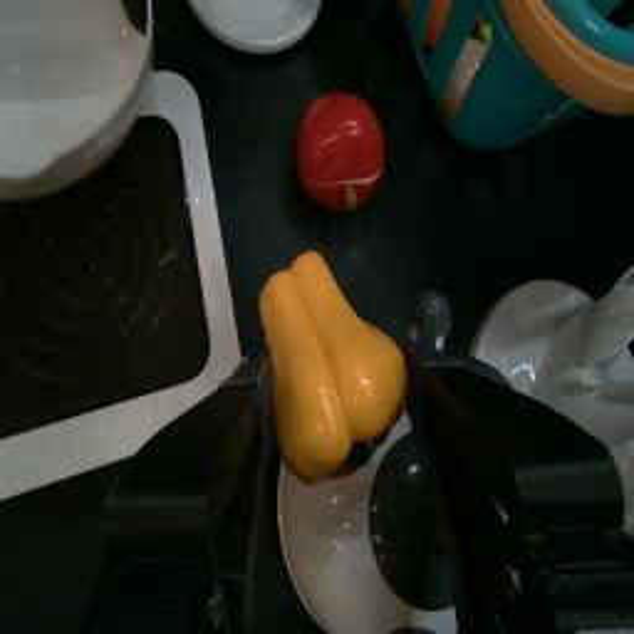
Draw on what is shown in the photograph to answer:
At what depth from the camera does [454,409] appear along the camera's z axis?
0.10m

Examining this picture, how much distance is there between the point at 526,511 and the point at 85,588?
0.21m

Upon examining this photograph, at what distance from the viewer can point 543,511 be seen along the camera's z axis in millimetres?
70

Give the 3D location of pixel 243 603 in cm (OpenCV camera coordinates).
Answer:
(-1.9, 5.5, 9.9)

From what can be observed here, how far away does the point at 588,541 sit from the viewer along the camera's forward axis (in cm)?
7.0

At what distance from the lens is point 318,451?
11.2 centimetres

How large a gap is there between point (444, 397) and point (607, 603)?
0.05 m

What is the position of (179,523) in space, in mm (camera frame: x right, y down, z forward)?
(-25, 28, 70)

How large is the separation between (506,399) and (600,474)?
25 millimetres

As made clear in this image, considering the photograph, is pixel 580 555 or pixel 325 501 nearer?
pixel 580 555

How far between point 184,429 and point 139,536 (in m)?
0.02

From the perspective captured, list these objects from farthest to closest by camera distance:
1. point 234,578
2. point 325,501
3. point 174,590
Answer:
point 325,501
point 234,578
point 174,590

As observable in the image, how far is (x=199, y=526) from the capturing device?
6.9cm

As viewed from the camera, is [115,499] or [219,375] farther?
[219,375]

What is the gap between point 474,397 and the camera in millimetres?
97

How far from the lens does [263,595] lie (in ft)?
0.66

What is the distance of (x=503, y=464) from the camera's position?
0.08 meters
